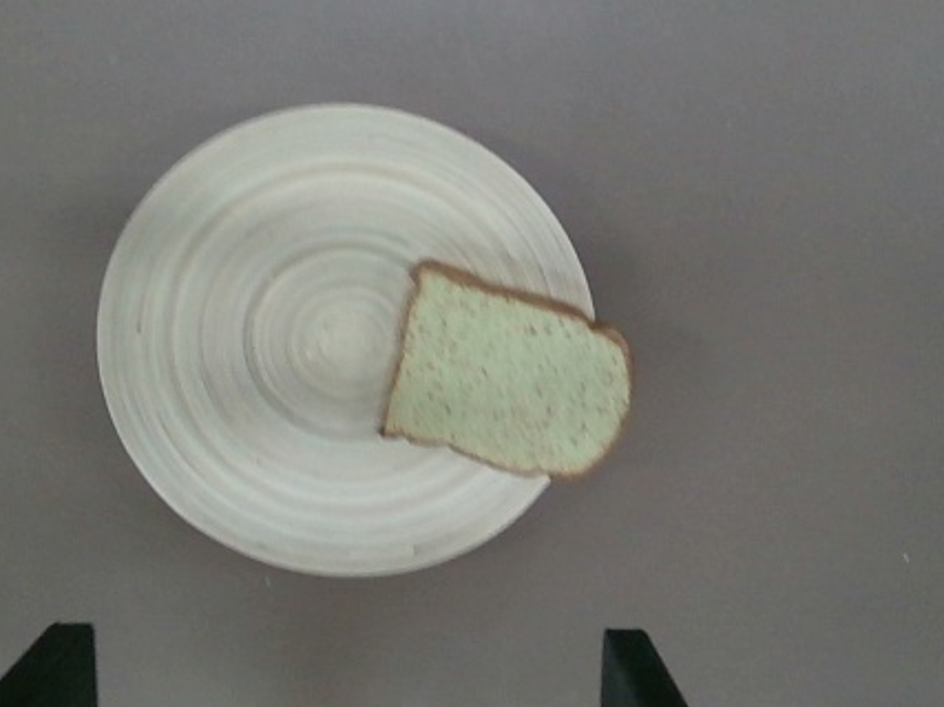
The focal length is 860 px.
- Before I do anything, I need to know how wide the bread is. (in inches) Number only.
= 5.5
- What's the camera depth reading for the bread, in inches? Number only.
= 20.2
- How far is the round beige wooden plate from where the picture was taken, in inches? Number only.
= 21.4
